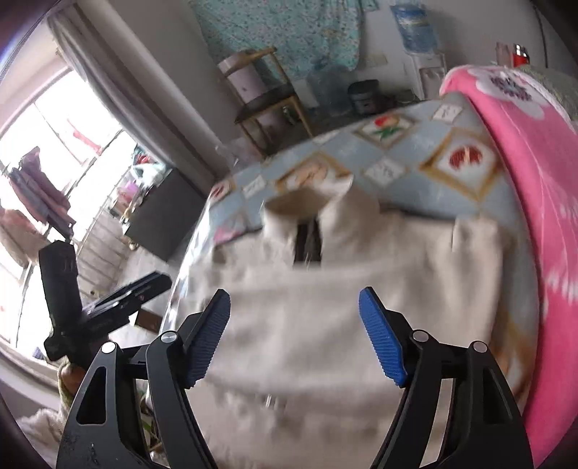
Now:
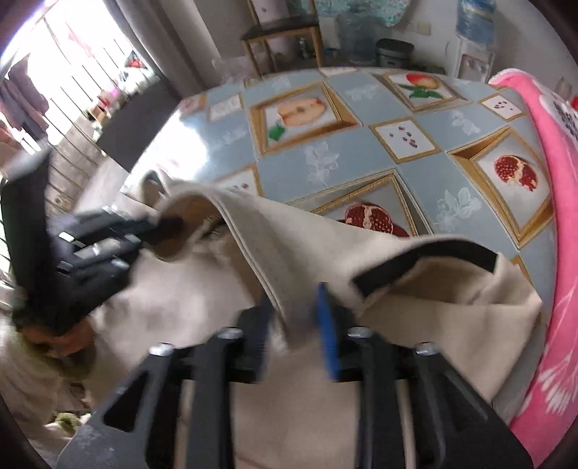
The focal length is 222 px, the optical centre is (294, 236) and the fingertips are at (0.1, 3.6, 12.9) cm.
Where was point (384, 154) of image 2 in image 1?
[374, 188]
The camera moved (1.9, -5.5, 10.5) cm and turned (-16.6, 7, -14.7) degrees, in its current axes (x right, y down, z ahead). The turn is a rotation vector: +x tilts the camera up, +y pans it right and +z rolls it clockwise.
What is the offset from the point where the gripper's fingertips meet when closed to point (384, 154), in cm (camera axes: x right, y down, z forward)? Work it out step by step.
Match in image 1: (374, 188)
Lens distortion: too large to triangulate
Depth by eye ≈ 21.4 cm
Right of the camera ≈ 9.7 cm
Down from the camera ≈ -8.9 cm
Offset = (right, down, depth) − fingertips = (9.7, -8.9, 21.4) − (0.1, 3.6, 12.9) = (9.6, -12.5, 8.5) cm
Between the fingers? no
